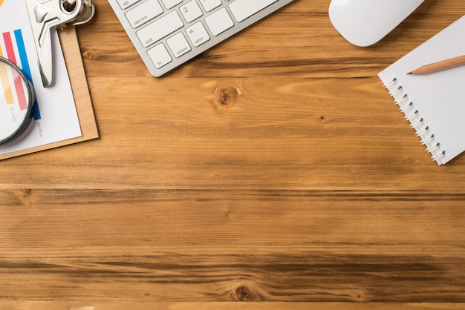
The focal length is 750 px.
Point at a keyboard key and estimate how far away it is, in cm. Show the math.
Location: (160, 29)
Endpoints: (139, 39), (180, 17)
Size in pixels = sqrt((180 - 139)**2 + (39 - 17)**2) = 47 px
Real size ~ 4.1 cm
Depth = focal length * real size / size in pixels = 750 * 4.1 / 47 = 65.4 cm
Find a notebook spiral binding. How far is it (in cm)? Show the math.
Location: (415, 119)
Endpoints: (390, 81), (440, 158)
Size in pixels = sqrt((440 - 390)**2 + (158 - 81)**2) = 92 px
Real size ~ 8.2 cm
Depth = focal length * real size / size in pixels = 750 * 8.2 / 92 = 66.8 cm
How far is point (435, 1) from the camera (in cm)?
66.8
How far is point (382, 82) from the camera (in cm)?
67.5
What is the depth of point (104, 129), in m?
0.68
